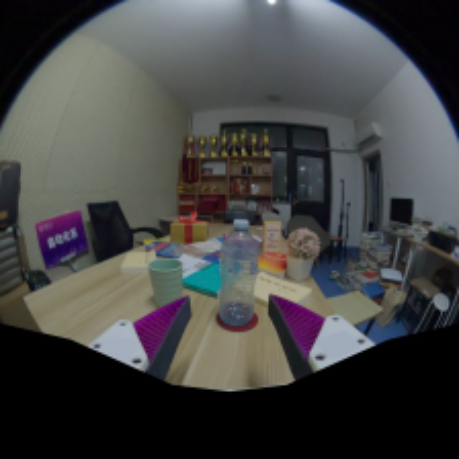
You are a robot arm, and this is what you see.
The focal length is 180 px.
Between the green cup and the bottle at pixel x=240, y=253, the lens is nearest to the bottle.
A gripper closing on the bottle at pixel x=240, y=253 needs an opening of about 6.1 cm.
